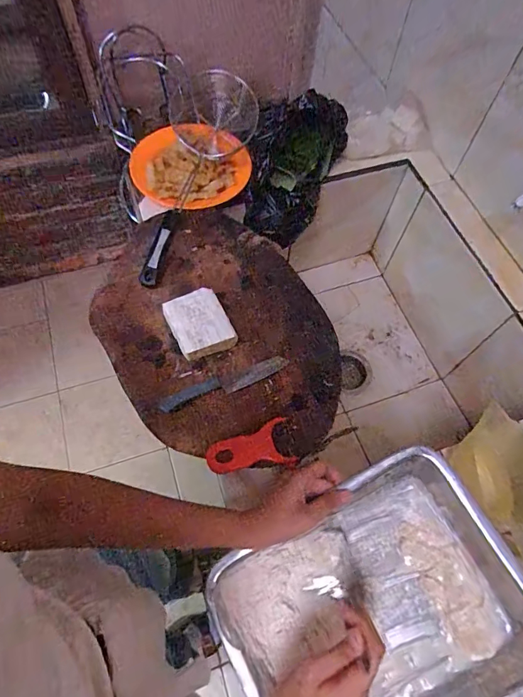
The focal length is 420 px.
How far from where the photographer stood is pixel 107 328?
0.62m

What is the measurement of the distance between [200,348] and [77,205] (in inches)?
42.63

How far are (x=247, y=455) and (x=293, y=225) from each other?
460 mm

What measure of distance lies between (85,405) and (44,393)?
0.13 metres

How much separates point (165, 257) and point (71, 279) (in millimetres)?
1010

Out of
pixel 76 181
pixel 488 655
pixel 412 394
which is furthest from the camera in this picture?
pixel 76 181

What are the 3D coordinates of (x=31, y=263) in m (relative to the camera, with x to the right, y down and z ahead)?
(-0.840, -0.311, 1.553)

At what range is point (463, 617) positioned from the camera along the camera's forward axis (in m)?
0.45

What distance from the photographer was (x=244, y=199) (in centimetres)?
77.8

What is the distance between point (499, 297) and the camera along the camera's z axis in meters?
0.77

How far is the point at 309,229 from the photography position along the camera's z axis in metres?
0.94

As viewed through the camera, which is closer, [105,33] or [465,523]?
[465,523]

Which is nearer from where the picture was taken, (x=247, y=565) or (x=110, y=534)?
(x=110, y=534)

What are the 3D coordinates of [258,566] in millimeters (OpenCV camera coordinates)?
(-3, 244, 476)

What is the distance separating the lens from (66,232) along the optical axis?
1.49 metres

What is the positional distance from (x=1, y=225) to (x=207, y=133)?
0.99 metres

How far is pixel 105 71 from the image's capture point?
43.14 inches

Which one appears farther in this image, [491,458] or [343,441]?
[343,441]

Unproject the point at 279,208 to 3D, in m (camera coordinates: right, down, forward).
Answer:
(0.034, -0.262, 0.795)

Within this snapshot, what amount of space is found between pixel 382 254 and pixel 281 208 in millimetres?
362

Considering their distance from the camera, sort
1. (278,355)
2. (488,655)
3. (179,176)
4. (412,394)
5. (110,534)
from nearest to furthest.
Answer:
(110,534), (488,655), (278,355), (179,176), (412,394)

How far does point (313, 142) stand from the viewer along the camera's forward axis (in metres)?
0.76

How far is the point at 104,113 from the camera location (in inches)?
48.17
